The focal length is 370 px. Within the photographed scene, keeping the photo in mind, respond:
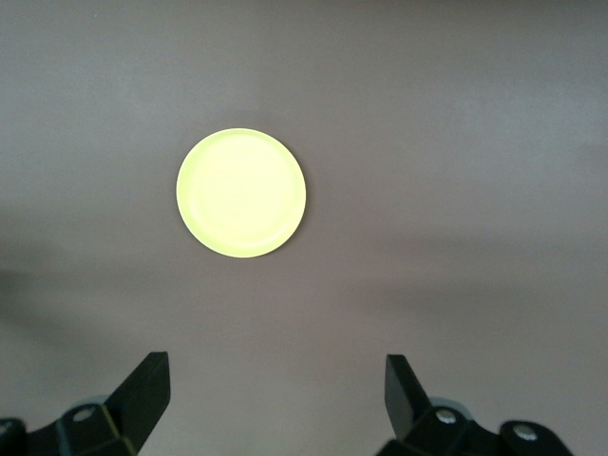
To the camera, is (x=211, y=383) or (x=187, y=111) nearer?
(x=187, y=111)

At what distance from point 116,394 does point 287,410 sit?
0.547 m

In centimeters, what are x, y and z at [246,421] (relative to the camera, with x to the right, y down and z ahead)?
(-10.0, 32.0, 60.8)

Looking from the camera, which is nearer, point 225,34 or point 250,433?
point 225,34

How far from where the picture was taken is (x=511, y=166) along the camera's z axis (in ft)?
1.735

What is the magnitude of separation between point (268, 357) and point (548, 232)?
0.470m

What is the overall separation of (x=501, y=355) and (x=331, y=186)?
38.3cm

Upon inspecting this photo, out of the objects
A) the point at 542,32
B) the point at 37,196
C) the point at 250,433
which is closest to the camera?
the point at 542,32

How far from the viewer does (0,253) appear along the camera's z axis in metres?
0.561

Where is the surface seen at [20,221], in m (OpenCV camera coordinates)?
(-0.433, -0.012, 0.551)

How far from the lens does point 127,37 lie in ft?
1.648

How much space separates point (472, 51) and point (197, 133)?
1.315 ft

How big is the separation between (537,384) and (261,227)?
1.667ft

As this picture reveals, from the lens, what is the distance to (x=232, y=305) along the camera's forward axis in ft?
1.876

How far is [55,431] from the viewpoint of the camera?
10.3cm

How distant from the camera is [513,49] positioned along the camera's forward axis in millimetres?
500

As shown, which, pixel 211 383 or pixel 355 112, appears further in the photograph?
pixel 211 383

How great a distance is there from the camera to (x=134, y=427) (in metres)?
0.118

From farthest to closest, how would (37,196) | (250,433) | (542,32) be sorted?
1. (250,433)
2. (37,196)
3. (542,32)

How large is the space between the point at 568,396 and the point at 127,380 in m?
0.708

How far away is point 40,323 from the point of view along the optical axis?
1.906 feet

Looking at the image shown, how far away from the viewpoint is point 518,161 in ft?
1.730

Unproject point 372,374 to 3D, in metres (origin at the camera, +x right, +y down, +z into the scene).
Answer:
(0.107, 0.234, 0.590)
